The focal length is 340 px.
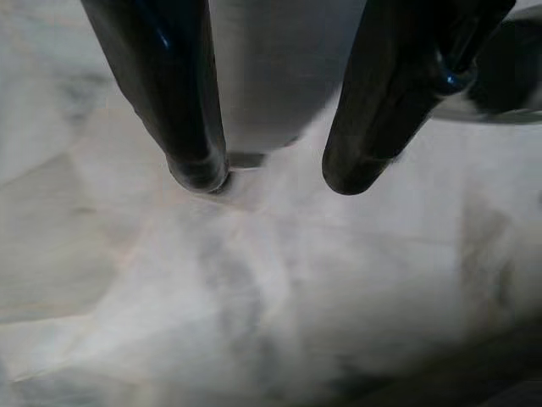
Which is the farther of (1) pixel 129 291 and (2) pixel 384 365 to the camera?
(2) pixel 384 365

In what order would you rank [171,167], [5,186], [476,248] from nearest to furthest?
[171,167] → [5,186] → [476,248]

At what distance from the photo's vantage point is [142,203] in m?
0.554

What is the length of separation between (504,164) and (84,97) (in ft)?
2.934

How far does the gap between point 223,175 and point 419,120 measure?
5.3 cm

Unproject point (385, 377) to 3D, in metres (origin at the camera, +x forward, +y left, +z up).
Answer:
(0.801, -0.269, -0.421)

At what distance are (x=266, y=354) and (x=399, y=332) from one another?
1.190ft

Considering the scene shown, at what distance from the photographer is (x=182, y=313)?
1.861 ft

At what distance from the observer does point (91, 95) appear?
53.7 centimetres

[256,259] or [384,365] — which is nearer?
[256,259]

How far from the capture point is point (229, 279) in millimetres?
585

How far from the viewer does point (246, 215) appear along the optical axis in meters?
0.593

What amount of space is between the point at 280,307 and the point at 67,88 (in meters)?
0.514

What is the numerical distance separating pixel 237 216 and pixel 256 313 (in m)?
0.176

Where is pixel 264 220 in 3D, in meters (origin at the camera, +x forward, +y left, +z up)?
(0.600, 0.016, -0.034)

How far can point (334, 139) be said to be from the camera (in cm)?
9.0

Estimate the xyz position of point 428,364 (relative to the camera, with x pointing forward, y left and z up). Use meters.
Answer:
(0.814, -0.377, -0.395)

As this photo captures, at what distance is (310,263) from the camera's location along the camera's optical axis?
0.633 m

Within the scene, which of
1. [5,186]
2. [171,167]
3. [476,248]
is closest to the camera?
[171,167]

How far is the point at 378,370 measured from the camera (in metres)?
0.793

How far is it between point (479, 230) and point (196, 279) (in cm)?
66.1

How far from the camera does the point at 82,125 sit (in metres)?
0.533

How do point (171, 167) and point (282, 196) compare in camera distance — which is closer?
point (171, 167)
